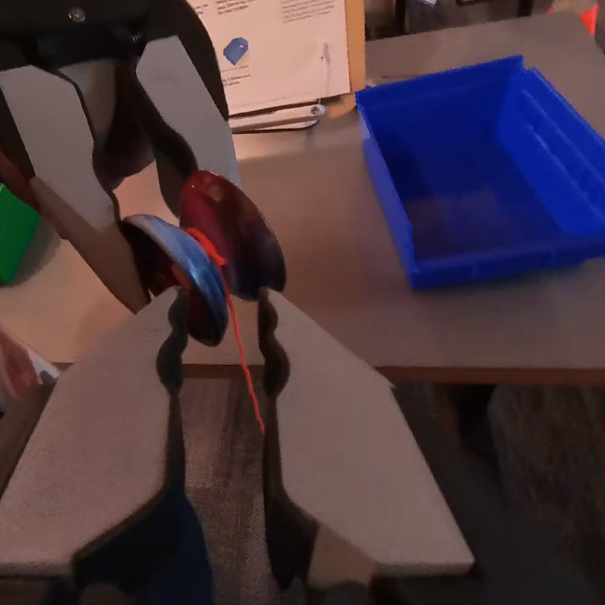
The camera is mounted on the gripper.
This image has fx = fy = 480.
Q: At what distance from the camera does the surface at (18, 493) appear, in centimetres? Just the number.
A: 6.4
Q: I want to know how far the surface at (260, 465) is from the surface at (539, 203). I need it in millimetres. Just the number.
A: 897
